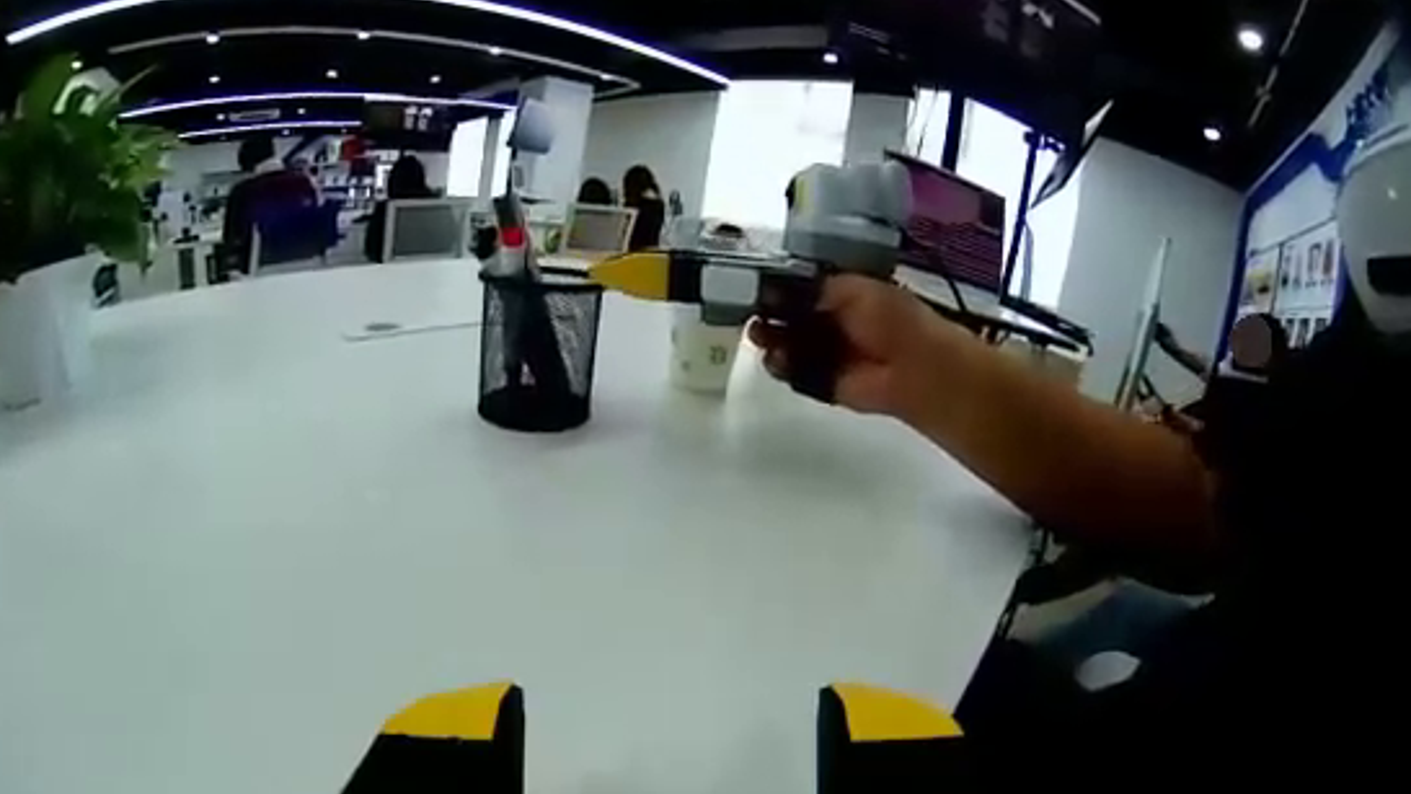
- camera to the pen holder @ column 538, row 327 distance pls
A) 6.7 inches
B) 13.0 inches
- B)
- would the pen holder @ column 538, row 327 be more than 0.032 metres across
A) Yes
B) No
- A)
